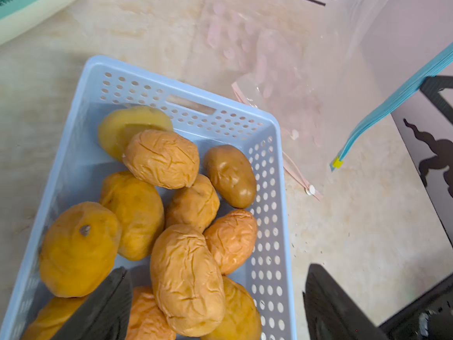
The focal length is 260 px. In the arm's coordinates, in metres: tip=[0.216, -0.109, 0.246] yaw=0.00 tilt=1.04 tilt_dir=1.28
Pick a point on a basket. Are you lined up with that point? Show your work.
Basket: at (210, 120)
Going straight down, the gripper lands at: (120, 286)
Offset right in the image: about 0.084 m
Offset up in the image: about 0.193 m
Image right, in the arm's axes = (cos(yaw), sin(yaw)) = (cos(0.00), sin(0.00)) = (1.000, 0.000)
Image up, in the arm's axes = (-sin(yaw), cos(yaw)) = (0.000, 1.000)
Move = offset right * image right + offset up * image up = 0.084 * (1.000, 0.000) + 0.193 * (0.000, 1.000) = (0.084, 0.193) m
Goal = tip + move = (0.216, -0.109) + (0.084, 0.193) = (0.300, 0.084) m
Distance to move = sqrt(0.084^2 + 0.193^2) = 0.210 m
Lined up (within 0.02 m)? 0.210 >= 0.02, so no
